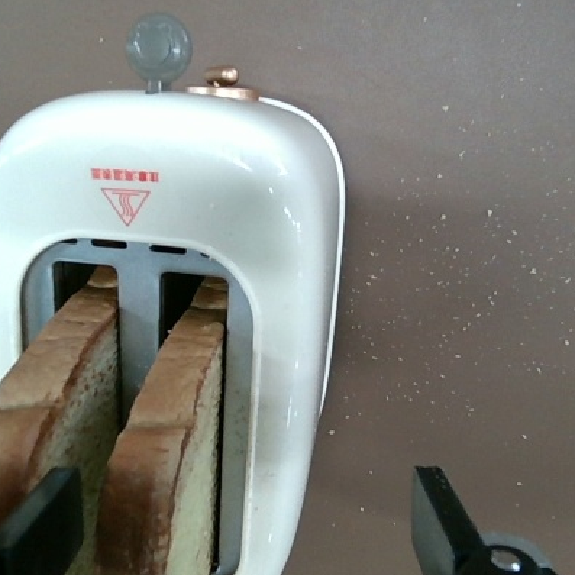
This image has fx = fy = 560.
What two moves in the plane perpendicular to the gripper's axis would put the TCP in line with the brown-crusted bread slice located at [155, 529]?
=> Shift 0.022 m left and 0.002 m down.
